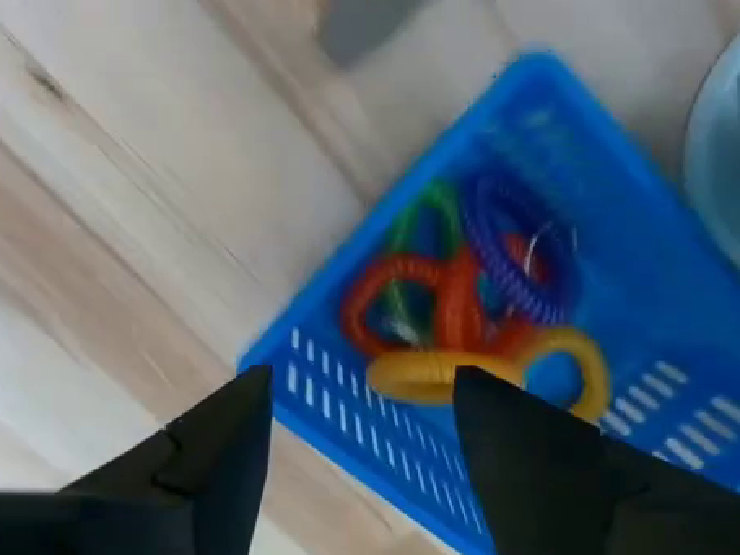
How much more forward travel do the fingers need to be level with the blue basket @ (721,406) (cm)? About 6.4cm.
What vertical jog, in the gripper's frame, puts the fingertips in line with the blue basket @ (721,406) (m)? Move the gripper 0.046m down.
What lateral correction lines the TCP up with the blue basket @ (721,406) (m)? About 0.132m right.
